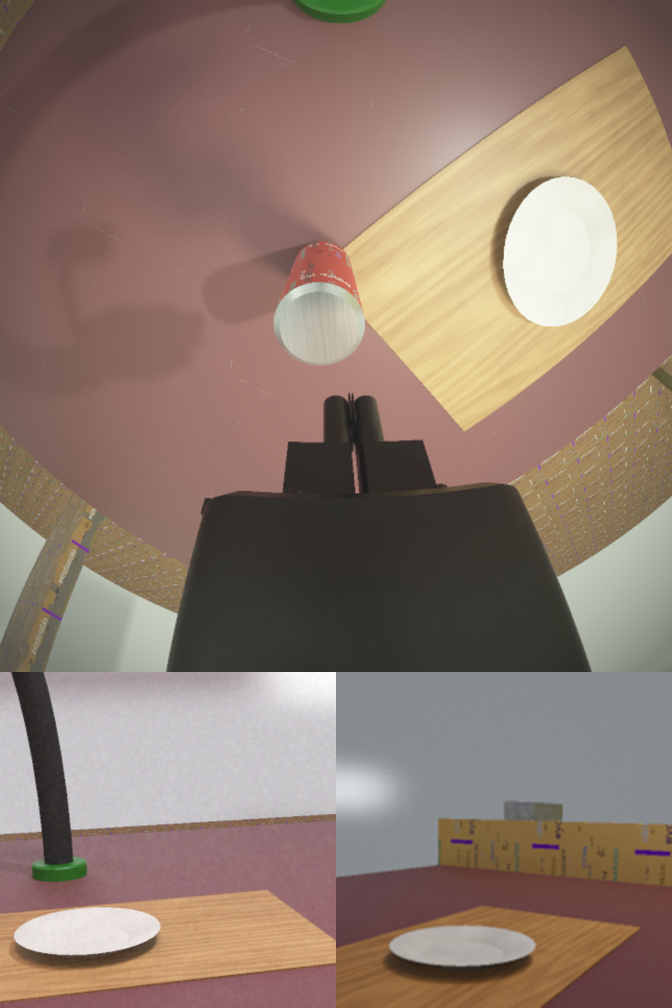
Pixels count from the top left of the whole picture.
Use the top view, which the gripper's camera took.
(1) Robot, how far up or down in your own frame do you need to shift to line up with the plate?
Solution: For the arm to point straight at the plate, its up/down shift in the gripper's own frame is 1.3 inches up.
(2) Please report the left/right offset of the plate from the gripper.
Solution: The left/right displacement of the plate relative to the tool tip is 9.6 inches right.
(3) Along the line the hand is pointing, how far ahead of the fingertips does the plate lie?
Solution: The remaining forward travel before the fingers are even with the plate is 7.7 inches.
